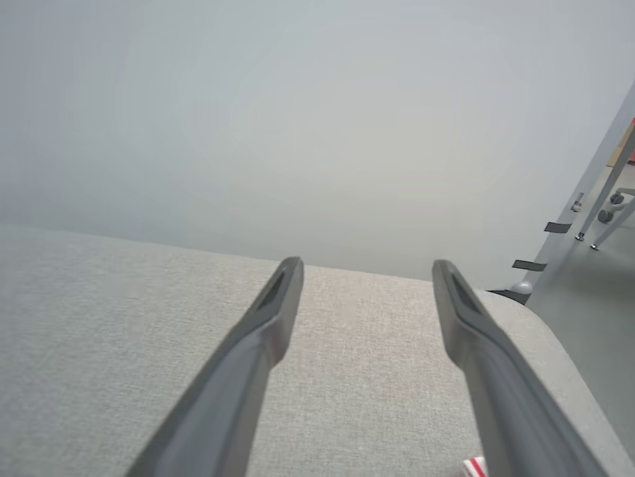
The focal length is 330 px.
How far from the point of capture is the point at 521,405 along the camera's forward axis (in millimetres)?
58

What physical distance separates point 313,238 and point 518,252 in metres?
0.402

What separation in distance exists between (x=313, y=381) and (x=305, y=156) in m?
0.376

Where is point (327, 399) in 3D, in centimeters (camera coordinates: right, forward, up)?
(0.8, 27.0, -13.4)

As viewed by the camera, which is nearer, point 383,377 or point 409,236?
point 383,377

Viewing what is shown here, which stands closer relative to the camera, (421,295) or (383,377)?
(383,377)

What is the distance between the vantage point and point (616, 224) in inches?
49.70

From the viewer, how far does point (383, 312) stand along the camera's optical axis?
0.367 metres

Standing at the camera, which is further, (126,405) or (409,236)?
(409,236)

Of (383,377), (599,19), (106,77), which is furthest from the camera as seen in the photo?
(106,77)

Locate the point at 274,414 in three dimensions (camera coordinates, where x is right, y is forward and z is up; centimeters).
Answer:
(-3.3, 25.6, -13.7)

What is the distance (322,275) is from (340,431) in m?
0.200

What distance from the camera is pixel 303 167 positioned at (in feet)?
1.851

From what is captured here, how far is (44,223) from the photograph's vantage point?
739 mm

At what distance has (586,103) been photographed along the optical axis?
0.430m

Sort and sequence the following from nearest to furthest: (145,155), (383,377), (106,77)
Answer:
(383,377) → (106,77) → (145,155)

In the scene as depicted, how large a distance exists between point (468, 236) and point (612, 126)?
281mm

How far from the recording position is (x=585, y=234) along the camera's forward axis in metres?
1.430

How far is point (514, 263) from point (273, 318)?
656 millimetres

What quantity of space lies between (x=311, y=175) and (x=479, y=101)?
0.291 meters

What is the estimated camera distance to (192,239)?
2.275ft

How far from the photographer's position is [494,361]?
2.65 inches

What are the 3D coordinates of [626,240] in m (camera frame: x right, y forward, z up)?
(1.505, 1.390, -0.009)
